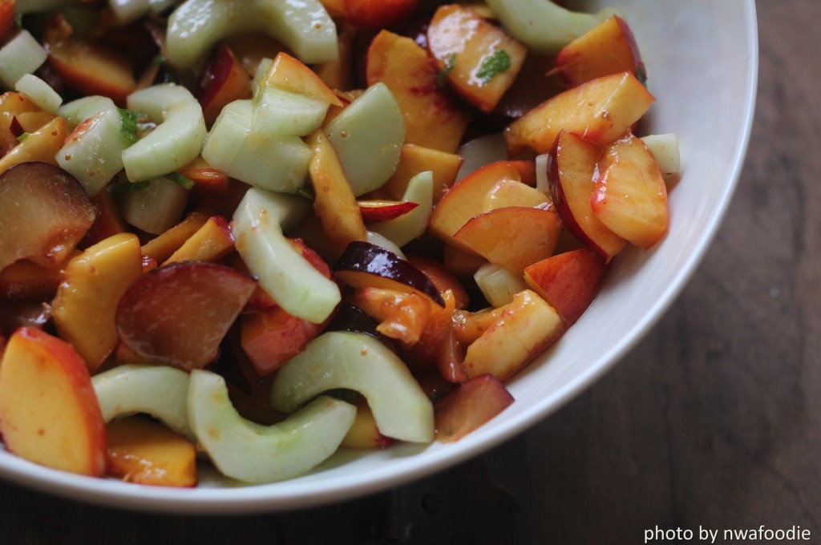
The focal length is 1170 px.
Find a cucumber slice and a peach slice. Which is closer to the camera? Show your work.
Cucumber slice: pixel (263, 442), depth: about 28.0 cm
Peach slice: pixel (581, 115), depth: about 32.5 cm
Comparison: 28.0 < 32.5
Answer: cucumber slice
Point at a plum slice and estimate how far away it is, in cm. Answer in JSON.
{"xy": [182, 312], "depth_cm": 28.8}
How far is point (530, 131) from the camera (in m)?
0.338
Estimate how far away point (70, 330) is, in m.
0.291
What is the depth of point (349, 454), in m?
0.296
